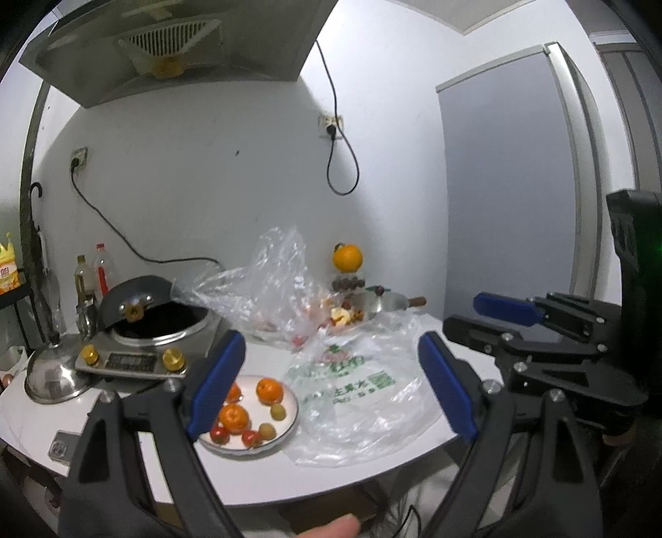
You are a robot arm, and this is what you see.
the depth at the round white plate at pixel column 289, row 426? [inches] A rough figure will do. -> Approx. 12 inches
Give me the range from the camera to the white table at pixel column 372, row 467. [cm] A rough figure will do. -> Approx. 25 centimeters
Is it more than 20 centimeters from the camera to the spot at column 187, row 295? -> Yes
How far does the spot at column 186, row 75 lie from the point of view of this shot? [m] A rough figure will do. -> Approx. 0.59 meters
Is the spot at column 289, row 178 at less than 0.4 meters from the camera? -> No
